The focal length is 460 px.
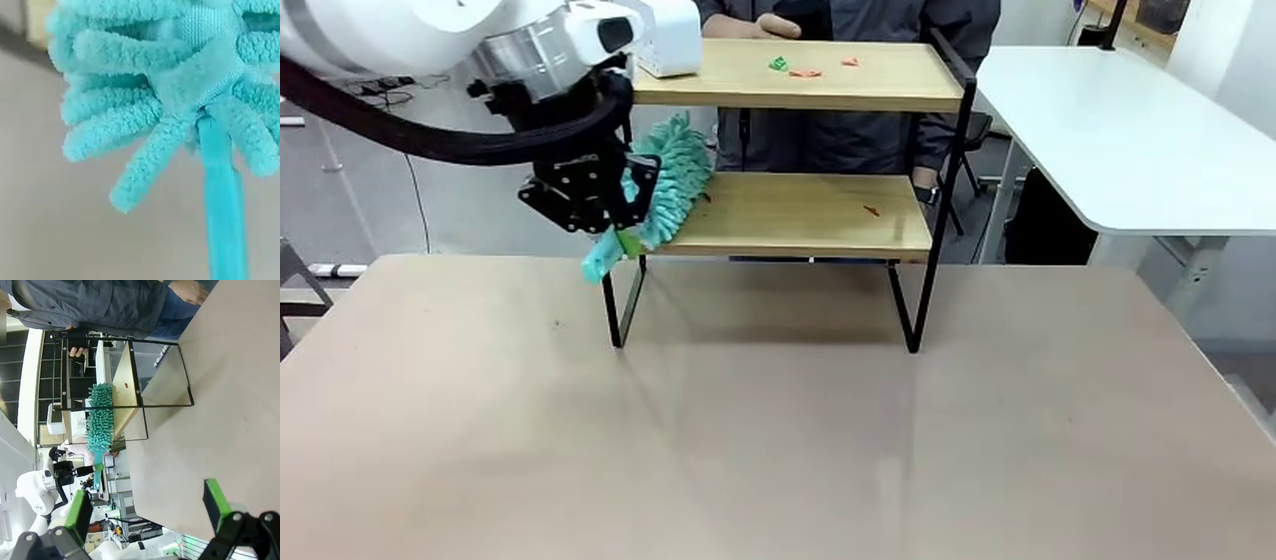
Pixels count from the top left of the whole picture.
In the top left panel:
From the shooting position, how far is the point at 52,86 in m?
0.347

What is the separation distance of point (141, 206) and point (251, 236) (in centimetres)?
9.4

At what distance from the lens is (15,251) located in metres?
0.357

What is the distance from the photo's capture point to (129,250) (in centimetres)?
36.0

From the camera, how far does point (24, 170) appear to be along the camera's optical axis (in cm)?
35.2

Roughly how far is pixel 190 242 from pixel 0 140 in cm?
17.1

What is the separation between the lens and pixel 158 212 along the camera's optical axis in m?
0.357

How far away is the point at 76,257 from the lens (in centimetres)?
35.9

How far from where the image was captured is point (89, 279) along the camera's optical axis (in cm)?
36.1

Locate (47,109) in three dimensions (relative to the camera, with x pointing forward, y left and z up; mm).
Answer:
(348, 71, 24)

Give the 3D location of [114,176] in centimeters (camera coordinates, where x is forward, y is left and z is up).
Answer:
(35.4, 2.0, -2.8)

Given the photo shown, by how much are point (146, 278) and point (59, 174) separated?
110 millimetres

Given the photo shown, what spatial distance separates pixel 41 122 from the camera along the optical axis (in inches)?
13.73

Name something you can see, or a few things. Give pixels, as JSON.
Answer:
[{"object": "teal duster", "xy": [193, 33]}]
